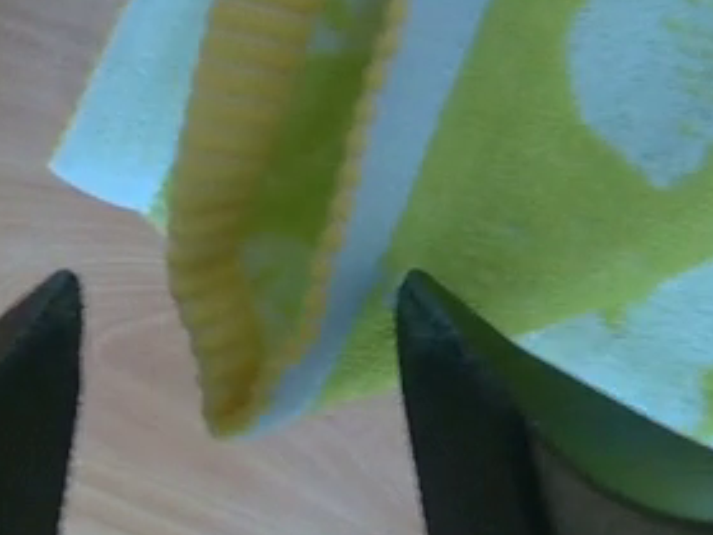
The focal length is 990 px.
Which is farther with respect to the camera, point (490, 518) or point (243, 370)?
point (243, 370)

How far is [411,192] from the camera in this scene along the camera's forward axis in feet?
0.47

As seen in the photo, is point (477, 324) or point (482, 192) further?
point (482, 192)

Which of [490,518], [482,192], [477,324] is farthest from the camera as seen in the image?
[482,192]

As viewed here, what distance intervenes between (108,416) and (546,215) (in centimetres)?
11.7

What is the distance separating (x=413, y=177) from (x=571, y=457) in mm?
64

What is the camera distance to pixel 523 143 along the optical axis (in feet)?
0.49

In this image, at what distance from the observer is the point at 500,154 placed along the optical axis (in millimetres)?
148

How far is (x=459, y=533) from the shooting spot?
11.7 cm

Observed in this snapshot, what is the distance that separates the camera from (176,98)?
6.35 inches

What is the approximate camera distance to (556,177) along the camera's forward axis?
150 mm

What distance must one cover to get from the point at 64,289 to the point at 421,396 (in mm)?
52

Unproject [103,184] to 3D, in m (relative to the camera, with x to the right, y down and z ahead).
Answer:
(-0.045, -0.015, 0.172)

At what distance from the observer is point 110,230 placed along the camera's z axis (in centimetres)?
19.6

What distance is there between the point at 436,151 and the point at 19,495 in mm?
73

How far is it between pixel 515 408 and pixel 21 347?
5.4 centimetres

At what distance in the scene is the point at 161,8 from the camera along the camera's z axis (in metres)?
0.15

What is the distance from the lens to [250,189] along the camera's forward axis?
13.9 centimetres

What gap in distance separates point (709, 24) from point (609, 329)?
0.06 m

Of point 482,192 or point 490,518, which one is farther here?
point 482,192

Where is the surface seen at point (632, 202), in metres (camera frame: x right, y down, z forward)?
(0.041, -0.010, 0.152)

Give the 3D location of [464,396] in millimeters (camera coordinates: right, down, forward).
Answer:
(12, 14, 111)

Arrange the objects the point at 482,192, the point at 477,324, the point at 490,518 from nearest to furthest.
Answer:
the point at 490,518, the point at 477,324, the point at 482,192
